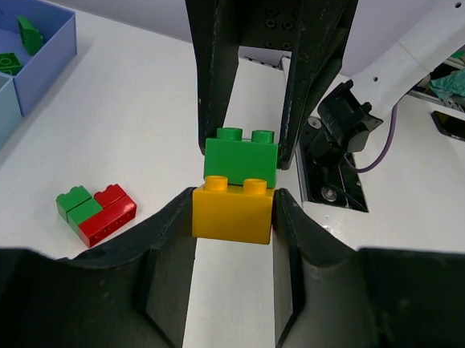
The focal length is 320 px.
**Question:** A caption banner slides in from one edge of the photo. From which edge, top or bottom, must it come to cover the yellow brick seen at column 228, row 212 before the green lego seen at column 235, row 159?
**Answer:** bottom

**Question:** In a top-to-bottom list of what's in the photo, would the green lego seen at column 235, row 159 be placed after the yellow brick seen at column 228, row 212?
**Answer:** no

